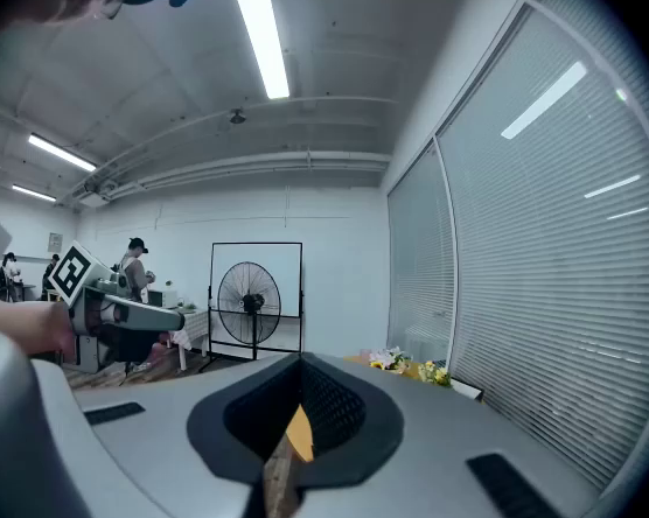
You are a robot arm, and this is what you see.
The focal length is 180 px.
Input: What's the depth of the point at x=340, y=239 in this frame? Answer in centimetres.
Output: Looks like 250.9 cm.
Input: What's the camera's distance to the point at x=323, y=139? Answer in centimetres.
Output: Looks like 240.6 cm.
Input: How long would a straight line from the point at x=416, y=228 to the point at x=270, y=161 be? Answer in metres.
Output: It's about 1.948 m.
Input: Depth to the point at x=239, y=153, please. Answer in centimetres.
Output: About 236.0 cm from the camera.
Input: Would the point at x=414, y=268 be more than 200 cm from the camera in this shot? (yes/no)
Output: no
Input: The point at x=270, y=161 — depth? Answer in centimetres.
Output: Roughly 214.8 cm.
